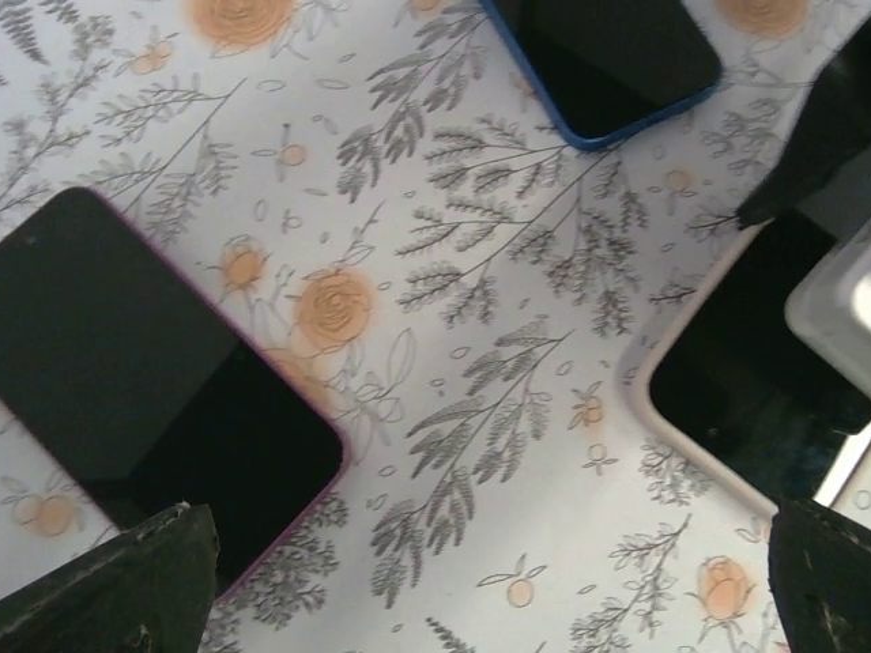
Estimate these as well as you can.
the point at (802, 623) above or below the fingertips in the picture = below
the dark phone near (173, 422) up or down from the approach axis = down
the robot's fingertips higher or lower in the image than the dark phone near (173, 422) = lower
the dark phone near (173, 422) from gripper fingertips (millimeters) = 144
